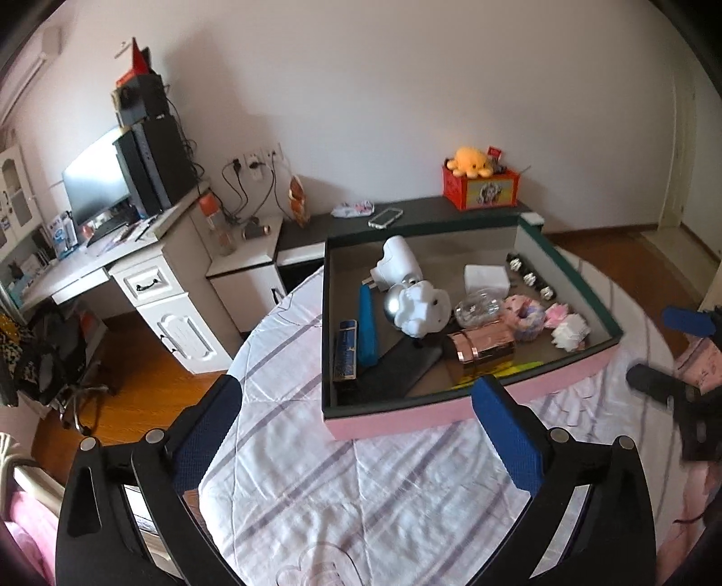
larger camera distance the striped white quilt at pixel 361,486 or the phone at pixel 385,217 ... The phone.
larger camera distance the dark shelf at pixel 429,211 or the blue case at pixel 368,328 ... The dark shelf.
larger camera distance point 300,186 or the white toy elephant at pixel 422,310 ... Point 300,186.
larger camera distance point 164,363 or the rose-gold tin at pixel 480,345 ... Point 164,363.
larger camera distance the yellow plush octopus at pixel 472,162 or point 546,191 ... Point 546,191.
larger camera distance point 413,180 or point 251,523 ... Point 413,180.
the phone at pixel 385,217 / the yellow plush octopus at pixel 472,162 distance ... 45.7 cm.
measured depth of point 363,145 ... 110.9 cm.
